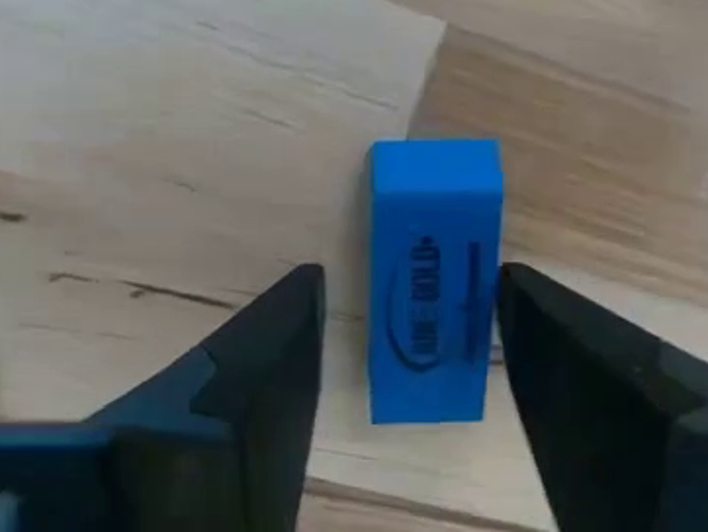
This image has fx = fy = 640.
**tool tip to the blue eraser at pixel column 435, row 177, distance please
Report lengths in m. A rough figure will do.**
Around 0.02 m to the blue eraser at pixel column 435, row 177.

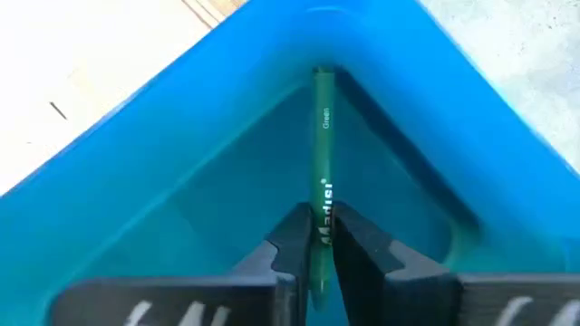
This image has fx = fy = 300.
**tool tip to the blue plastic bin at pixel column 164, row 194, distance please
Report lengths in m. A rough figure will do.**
Around 0.07 m to the blue plastic bin at pixel column 164, row 194.

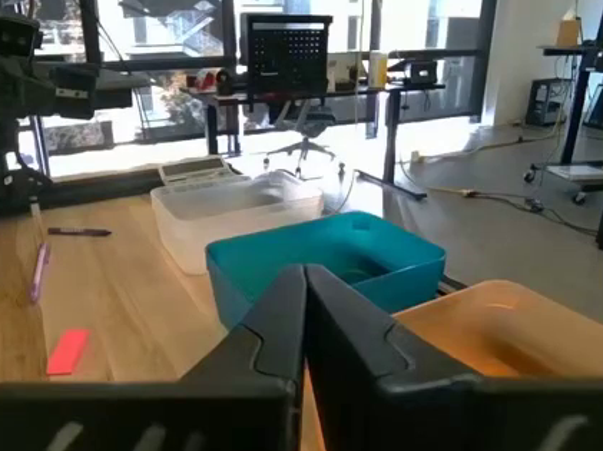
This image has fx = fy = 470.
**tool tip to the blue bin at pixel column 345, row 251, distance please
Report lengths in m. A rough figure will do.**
Around 0.39 m to the blue bin at pixel column 345, row 251.

